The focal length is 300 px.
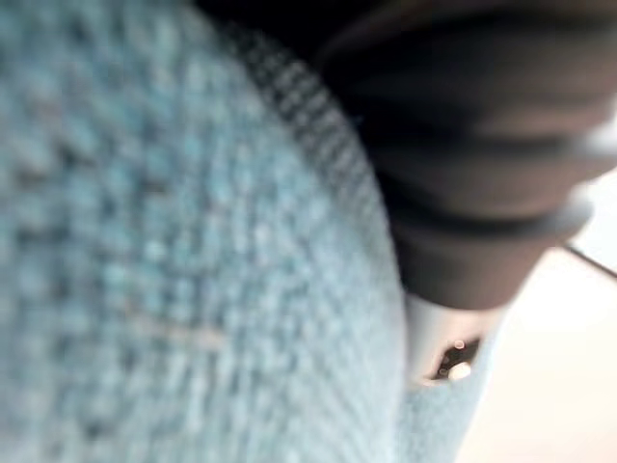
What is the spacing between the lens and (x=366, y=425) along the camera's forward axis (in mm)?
95

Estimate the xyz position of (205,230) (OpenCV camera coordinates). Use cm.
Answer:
(-2.4, -0.4, 6.5)

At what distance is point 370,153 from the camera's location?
0.067 metres

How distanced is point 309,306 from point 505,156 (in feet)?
0.176

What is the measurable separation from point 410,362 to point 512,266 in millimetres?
44

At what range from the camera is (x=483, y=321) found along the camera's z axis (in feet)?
0.264

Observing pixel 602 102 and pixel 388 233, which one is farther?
pixel 388 233

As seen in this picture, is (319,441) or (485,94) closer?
(485,94)

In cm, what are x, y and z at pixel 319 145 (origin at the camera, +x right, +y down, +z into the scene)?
(0.1, -3.1, 9.0)

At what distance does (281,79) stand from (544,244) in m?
0.066

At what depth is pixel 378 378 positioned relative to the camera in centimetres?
9.7

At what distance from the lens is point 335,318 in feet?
0.279

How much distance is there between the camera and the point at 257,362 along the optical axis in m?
0.069

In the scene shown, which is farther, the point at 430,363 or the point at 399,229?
the point at 430,363

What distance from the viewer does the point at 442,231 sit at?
0.064 meters

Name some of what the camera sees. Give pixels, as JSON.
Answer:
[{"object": "teal fabric", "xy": [145, 241]}]

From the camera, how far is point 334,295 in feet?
0.280
